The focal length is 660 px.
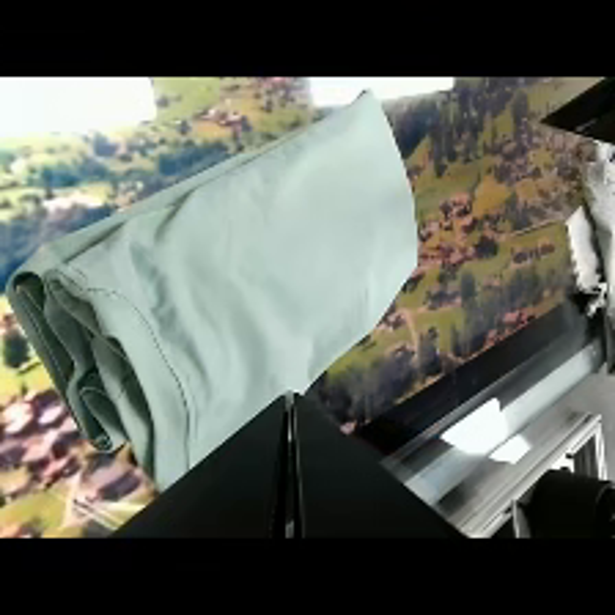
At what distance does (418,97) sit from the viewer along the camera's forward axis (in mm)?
618

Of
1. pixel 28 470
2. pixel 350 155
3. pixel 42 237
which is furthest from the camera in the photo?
pixel 350 155

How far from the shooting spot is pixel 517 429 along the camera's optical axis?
2.557 ft

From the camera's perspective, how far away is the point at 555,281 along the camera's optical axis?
82.9 cm

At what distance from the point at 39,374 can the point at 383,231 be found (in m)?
0.307

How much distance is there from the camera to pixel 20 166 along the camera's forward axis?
0.378 metres

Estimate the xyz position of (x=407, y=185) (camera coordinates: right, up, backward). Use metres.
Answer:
(0.108, 0.119, -0.589)

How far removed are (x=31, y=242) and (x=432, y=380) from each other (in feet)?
1.426

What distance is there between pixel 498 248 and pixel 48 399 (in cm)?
52.6

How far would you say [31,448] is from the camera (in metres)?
0.399

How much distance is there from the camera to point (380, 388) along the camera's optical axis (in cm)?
62.8

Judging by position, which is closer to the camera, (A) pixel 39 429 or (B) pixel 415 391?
(A) pixel 39 429

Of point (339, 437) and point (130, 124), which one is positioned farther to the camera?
point (130, 124)

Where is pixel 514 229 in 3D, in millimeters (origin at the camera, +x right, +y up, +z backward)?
(262, 102, -758)

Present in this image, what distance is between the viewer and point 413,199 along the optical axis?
63.2 centimetres

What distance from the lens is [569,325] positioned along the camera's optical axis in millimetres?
861

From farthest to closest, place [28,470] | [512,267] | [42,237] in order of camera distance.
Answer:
1. [512,267]
2. [42,237]
3. [28,470]

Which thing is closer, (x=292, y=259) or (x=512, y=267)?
(x=292, y=259)

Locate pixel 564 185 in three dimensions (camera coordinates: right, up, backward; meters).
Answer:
(0.346, 0.166, -0.822)

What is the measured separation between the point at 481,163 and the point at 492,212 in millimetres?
57

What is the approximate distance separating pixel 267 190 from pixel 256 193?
11 mm

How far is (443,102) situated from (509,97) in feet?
0.411

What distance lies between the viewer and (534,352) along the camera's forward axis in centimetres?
80.8
